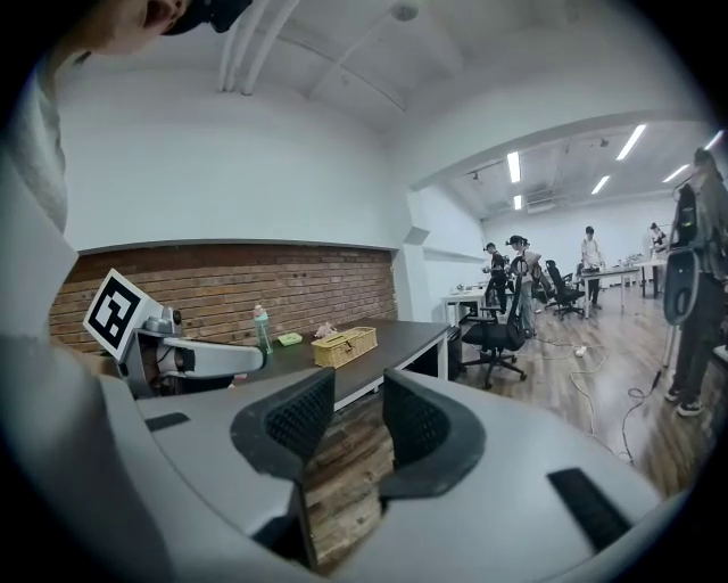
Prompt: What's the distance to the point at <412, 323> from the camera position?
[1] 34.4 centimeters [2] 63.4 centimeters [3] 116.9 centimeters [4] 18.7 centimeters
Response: 3

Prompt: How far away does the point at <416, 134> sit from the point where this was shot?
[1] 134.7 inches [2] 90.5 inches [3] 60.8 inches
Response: 3

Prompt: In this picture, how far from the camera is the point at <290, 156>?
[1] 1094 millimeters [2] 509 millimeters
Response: 1

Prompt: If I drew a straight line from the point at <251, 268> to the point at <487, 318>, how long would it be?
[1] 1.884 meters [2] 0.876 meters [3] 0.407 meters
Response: 1

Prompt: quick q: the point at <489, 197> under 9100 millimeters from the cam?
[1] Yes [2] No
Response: 1

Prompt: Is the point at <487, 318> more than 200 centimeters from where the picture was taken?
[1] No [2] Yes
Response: 1

